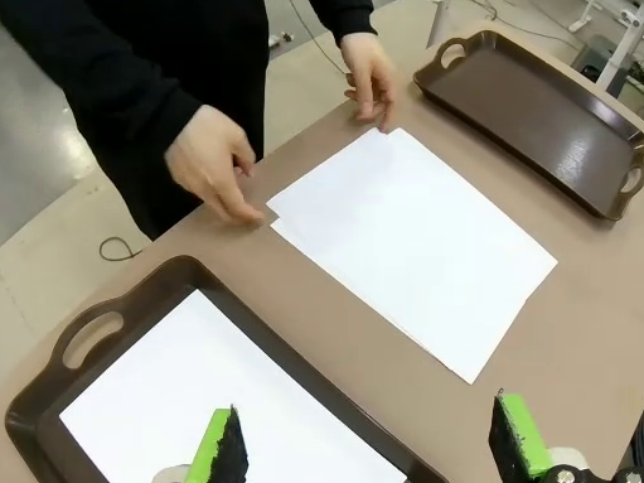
Test: the white paper sheet at (385, 215) width greater than 500 mm?
Answer:
No.
Estimate how far the dark brown handled plastic tray at (502, 88) lies from the white paper sheet at (385, 215) in the physical scene. A rough figure will do.
Answer:
About 370 mm.
Check which of the white paper sheet at (385, 215) and the dark brown handled plastic tray at (502, 88) is farther from the camera.
Answer:
The dark brown handled plastic tray.
